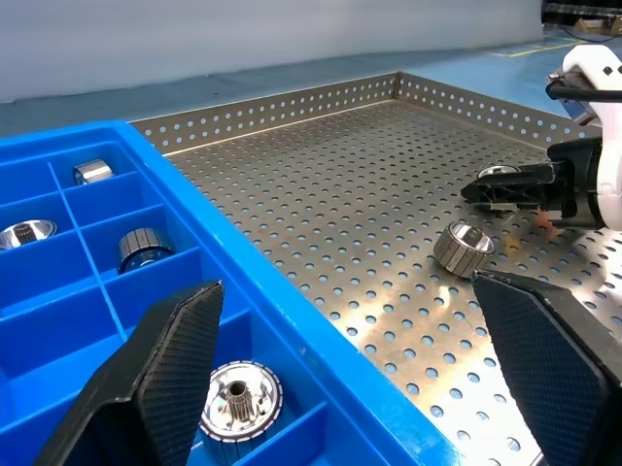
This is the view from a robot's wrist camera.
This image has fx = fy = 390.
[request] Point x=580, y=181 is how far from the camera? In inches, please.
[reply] 10.4 inches.
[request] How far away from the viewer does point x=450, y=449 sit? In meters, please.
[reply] 0.112 meters.
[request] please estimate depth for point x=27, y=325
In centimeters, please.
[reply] 17.7 centimeters.
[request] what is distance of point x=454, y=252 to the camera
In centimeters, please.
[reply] 25.7 centimeters.
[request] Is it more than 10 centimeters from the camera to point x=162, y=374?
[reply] No.
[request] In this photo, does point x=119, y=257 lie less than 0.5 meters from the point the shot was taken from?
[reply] Yes.
